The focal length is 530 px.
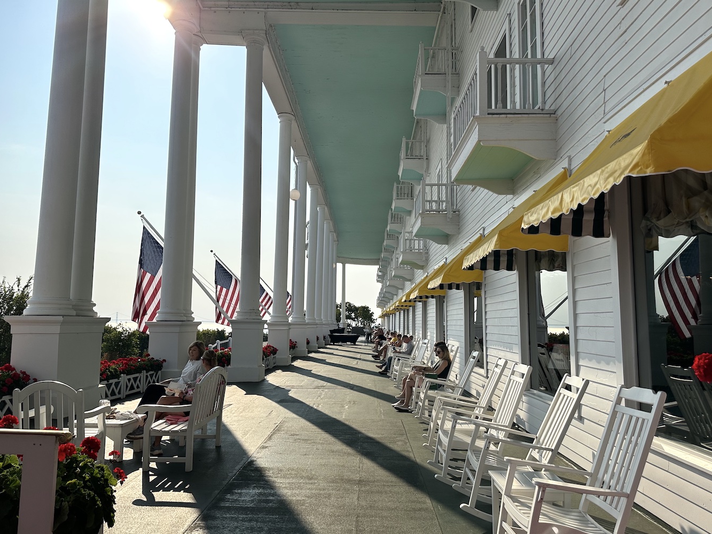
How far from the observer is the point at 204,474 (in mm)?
4941

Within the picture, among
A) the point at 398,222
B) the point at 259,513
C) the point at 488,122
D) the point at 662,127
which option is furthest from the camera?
the point at 398,222

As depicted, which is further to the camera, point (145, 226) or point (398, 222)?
point (398, 222)

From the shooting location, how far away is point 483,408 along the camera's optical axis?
5618 millimetres

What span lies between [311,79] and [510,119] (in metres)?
12.1

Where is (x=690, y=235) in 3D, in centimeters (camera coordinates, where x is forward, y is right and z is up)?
(376, 238, 23)

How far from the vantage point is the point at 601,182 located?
3.15m

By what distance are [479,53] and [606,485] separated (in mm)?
4888

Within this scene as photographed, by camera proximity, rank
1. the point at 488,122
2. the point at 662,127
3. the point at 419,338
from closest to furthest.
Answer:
the point at 662,127, the point at 488,122, the point at 419,338

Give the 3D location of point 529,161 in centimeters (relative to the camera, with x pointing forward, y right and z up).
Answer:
(738, 243, 148)

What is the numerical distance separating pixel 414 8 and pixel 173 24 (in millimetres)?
5840

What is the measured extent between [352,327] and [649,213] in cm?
6497

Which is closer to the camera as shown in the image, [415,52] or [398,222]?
[415,52]

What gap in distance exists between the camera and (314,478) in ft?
15.9

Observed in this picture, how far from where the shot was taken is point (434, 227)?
518 inches

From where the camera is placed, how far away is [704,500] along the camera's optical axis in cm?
334

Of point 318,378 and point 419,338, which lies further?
point 419,338

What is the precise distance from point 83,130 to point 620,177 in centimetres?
743

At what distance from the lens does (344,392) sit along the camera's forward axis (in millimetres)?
11156

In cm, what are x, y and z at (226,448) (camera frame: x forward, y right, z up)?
(595, -146, -205)

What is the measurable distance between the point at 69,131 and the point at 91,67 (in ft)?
5.52

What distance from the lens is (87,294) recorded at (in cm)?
751

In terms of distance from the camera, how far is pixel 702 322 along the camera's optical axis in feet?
11.8
